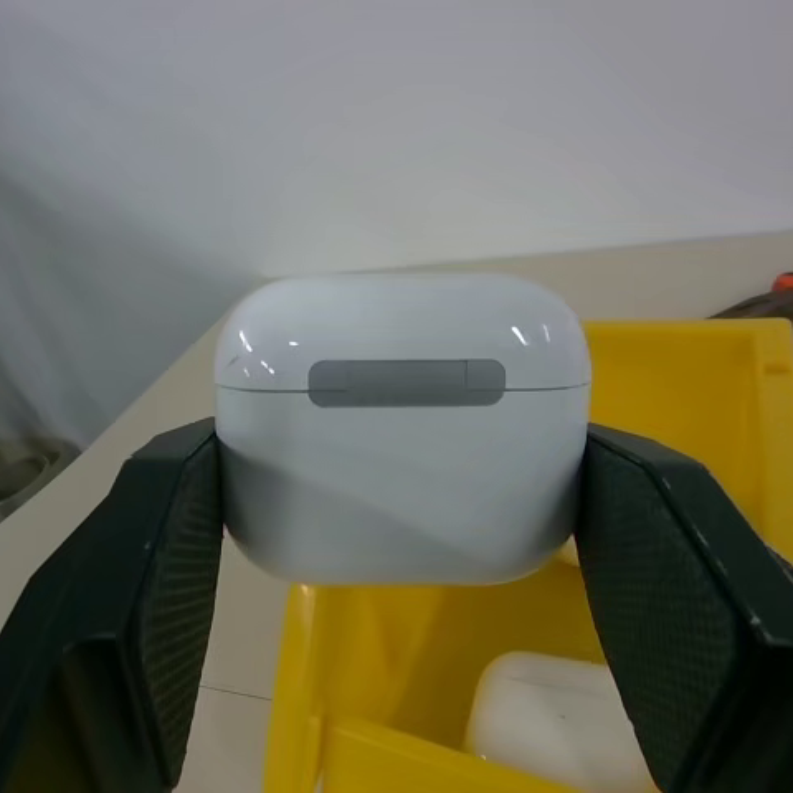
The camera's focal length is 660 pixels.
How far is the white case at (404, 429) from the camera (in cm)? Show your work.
Physical size ≈ 5.0 cm
Edge pixels: (217, 429), (587, 429)
Size in pixels = 587 − 217 = 370 px
Depth = focal length × physical size ÷ size in pixels = 660 × 5.0 ÷ 370 = 8.9 cm
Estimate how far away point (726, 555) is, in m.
0.06
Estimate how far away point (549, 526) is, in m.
0.09
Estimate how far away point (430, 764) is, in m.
0.16
